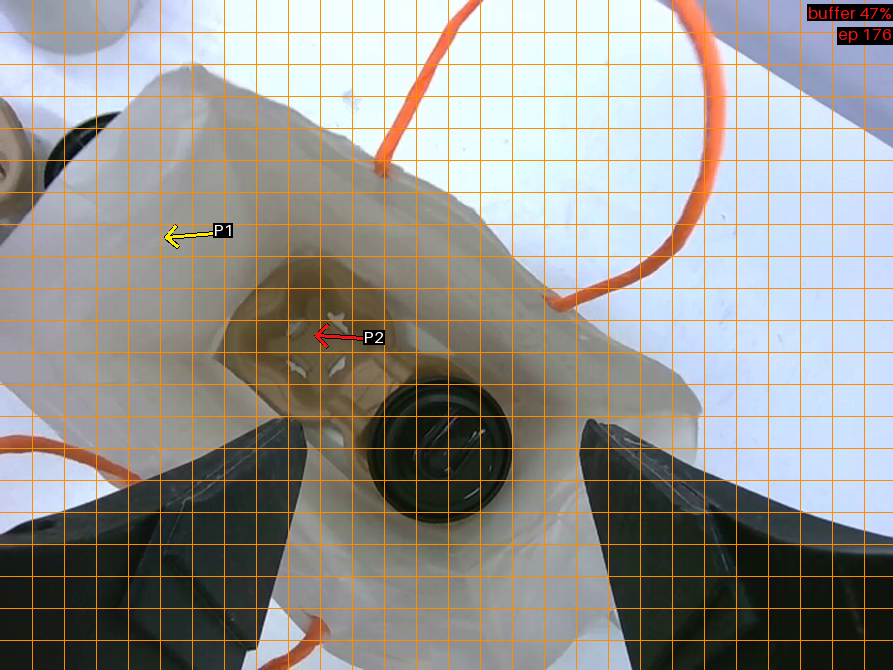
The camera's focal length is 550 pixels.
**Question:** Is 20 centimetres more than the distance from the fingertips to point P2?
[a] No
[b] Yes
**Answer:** [a] No

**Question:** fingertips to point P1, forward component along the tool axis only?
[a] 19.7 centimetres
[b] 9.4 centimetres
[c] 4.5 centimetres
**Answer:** [b] 9.4 centimetres

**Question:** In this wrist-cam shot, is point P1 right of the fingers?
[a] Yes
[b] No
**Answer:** [b] No

